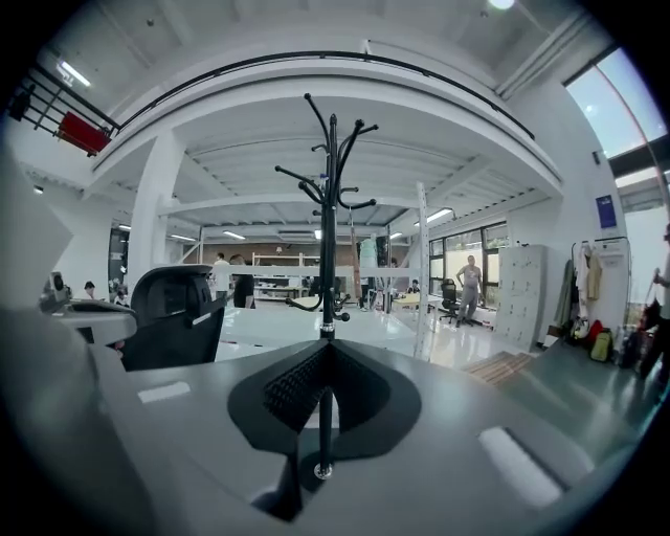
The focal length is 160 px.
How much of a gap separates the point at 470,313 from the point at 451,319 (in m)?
0.52

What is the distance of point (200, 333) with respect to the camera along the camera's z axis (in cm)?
42.9

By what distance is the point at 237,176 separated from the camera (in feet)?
6.79

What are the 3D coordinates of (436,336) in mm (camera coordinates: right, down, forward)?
(2034, 1485, 2702)

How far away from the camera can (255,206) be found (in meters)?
0.92

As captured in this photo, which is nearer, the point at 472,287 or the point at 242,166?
the point at 242,166

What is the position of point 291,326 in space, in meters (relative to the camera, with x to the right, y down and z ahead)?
(-0.294, 0.432, 1.016)

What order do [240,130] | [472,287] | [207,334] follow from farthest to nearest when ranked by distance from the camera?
[472,287] > [240,130] > [207,334]

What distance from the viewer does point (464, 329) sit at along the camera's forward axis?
2797mm

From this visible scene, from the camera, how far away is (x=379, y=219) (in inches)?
49.50

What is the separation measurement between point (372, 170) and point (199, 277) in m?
2.29

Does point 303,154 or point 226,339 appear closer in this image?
point 226,339

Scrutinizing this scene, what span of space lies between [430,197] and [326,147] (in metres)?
2.74

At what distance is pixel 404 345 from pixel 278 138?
7.211 ft

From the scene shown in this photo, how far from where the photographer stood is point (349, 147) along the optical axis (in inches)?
13.97

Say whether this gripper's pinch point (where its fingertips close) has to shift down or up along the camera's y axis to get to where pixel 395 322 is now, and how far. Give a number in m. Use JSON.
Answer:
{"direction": "down", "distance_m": 0.390}

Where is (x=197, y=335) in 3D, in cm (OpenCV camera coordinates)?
(-46.7, 24.8, 41.0)

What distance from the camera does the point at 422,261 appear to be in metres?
0.85

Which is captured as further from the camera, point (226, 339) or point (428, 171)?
point (428, 171)

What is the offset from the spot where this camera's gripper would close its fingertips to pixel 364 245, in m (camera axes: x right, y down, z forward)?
(0.182, -0.154, 0.804)

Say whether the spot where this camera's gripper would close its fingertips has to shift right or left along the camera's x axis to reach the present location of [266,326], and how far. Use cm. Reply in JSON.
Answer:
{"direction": "left", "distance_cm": 45.4}

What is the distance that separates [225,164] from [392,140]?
216.9cm

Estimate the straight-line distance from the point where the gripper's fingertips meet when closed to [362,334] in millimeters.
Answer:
915

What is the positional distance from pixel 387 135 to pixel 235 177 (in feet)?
7.39

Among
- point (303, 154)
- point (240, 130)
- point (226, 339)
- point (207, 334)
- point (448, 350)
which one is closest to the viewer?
point (207, 334)

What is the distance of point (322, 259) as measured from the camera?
18.05 inches

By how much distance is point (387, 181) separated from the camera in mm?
2273
